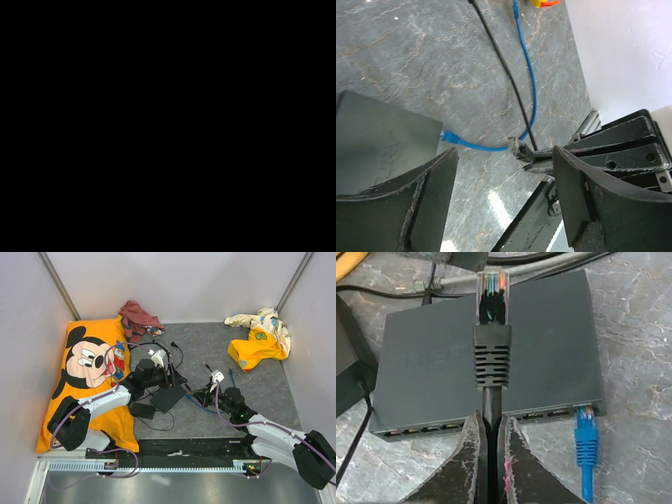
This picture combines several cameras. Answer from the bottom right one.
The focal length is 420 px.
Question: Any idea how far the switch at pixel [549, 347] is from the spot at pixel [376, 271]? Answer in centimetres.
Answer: approximately 21.6 cm

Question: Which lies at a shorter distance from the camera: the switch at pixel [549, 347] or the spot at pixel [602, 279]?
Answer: the switch at pixel [549, 347]

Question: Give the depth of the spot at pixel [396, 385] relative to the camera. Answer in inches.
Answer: approximately 11.7 in

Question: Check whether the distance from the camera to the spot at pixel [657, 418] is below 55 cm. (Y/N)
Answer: Y

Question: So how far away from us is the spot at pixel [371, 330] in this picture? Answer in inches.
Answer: approximately 14.4 in

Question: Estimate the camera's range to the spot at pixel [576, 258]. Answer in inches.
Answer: approximately 12.9 in

